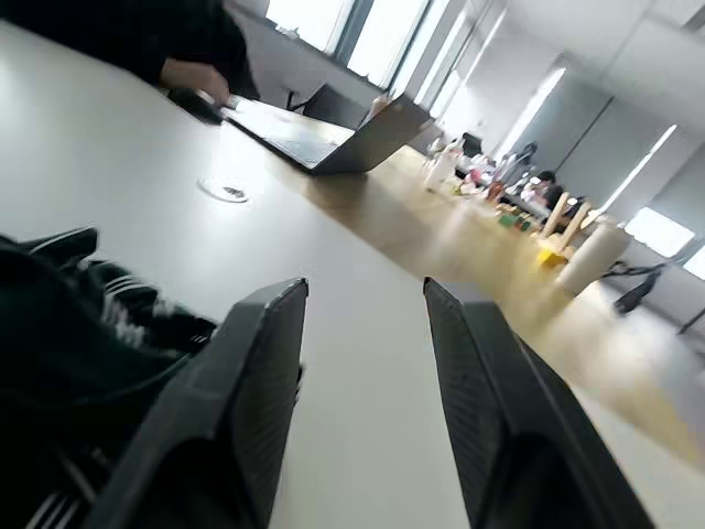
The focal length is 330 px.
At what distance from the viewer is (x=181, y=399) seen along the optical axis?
0.190 feet

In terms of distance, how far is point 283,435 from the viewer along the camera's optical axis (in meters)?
0.08

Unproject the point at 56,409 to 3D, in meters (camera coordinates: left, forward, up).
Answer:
(0.116, 0.128, -0.051)

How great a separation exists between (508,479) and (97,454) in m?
0.15

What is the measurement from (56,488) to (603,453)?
0.17 metres

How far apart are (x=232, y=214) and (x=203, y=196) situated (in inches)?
1.60

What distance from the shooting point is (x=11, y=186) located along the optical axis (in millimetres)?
253

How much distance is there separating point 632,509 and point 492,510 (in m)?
0.02

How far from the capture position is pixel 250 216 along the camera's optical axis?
377mm

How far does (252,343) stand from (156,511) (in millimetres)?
28

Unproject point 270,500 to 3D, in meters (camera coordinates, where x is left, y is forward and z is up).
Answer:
(0.019, 0.073, -0.048)

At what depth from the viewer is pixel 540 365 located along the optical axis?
63 millimetres

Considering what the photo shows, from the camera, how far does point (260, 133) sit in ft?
2.27

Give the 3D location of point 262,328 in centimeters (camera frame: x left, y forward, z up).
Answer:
(1.9, 6.8, -1.0)

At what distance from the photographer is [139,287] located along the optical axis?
0.647 feet

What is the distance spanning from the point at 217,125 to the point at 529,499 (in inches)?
27.73

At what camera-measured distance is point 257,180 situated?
0.47 meters

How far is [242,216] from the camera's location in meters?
0.37
